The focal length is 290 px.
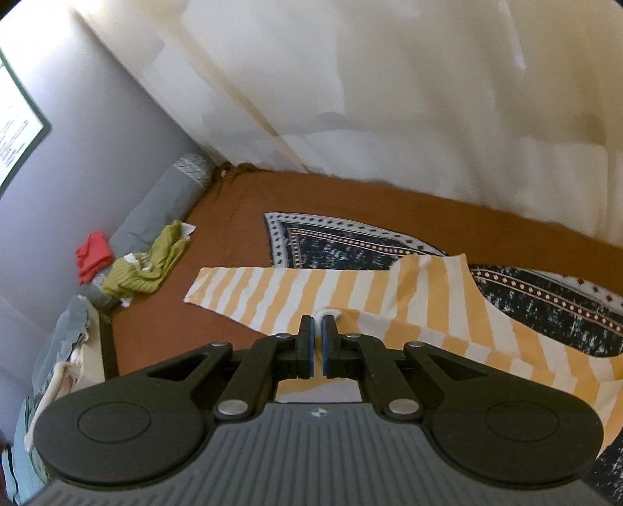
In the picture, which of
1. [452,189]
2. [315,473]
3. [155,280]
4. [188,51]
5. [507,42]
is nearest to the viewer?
[315,473]

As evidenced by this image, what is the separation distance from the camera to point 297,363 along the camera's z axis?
8.7 cm

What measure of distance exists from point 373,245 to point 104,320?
0.845 m

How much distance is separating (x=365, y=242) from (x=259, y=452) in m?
0.382

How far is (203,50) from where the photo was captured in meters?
0.455

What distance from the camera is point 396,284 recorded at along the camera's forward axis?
0.321 m

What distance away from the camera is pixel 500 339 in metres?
0.230

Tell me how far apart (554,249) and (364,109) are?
1.038ft

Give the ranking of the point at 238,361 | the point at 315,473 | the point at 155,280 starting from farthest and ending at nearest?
the point at 155,280 → the point at 238,361 → the point at 315,473

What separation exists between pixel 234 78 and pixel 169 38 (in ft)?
0.680

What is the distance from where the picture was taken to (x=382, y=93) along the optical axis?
32.5 centimetres

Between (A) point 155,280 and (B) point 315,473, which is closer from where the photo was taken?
(B) point 315,473

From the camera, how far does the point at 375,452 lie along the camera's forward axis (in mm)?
43

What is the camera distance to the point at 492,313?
25.2 cm

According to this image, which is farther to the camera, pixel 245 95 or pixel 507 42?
pixel 245 95

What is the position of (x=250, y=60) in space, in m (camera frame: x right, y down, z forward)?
(-0.113, -0.331, 0.421)

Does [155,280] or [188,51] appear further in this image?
[155,280]

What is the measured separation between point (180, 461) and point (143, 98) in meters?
1.079

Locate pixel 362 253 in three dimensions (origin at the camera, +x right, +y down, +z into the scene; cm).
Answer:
(6.6, 0.3, 40.4)

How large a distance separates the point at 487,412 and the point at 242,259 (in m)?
0.527

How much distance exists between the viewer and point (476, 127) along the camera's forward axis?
0.897 feet

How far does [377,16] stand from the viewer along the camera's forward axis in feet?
0.752

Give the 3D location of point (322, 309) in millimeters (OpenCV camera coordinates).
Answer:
(10, 74, 365)
